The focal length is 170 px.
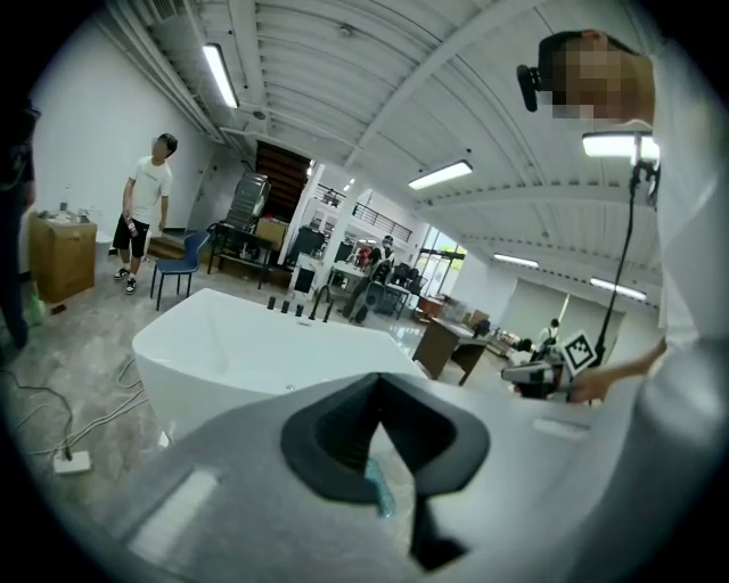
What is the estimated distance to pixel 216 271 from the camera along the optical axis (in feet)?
8.289

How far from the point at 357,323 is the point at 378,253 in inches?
51.46

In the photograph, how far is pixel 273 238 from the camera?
3.001 meters

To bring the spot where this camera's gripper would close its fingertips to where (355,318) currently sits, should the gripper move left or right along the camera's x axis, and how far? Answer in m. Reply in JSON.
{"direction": "left", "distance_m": 0.306}

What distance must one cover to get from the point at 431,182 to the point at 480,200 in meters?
0.886

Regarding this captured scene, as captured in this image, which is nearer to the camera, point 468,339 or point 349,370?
point 349,370

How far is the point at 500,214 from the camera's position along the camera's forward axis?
2739mm

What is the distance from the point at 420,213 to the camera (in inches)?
157.55

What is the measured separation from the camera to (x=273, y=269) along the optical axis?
3.119 m

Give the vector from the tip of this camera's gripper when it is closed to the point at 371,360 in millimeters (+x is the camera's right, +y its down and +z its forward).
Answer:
(-10, 395, 928)

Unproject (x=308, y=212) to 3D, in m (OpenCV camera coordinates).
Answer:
(-1.849, -2.224, 4.553)

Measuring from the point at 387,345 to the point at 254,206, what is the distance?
358.6 centimetres

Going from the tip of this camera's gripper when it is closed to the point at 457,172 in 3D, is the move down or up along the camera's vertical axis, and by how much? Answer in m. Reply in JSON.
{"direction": "up", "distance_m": 1.537}

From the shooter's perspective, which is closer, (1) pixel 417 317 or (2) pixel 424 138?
(2) pixel 424 138

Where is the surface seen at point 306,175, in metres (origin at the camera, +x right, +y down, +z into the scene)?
(-1.569, -2.732, 3.557)

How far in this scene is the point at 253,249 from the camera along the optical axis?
3.154 meters

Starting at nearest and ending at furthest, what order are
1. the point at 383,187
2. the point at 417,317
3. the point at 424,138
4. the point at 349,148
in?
the point at 424,138 < the point at 349,148 < the point at 383,187 < the point at 417,317

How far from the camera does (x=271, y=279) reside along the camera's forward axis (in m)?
3.209

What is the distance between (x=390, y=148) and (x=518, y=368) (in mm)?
3116

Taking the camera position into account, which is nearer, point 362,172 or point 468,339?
point 468,339

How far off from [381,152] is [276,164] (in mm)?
2576

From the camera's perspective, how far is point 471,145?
1.554 metres

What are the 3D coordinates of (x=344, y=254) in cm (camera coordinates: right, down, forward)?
(-61.9, -78.1, 377.4)

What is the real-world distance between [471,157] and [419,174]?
3.556ft

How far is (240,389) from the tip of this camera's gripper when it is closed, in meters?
0.667

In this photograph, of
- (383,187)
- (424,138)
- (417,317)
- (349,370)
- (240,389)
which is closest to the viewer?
(240,389)

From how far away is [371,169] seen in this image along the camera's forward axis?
311.8 cm
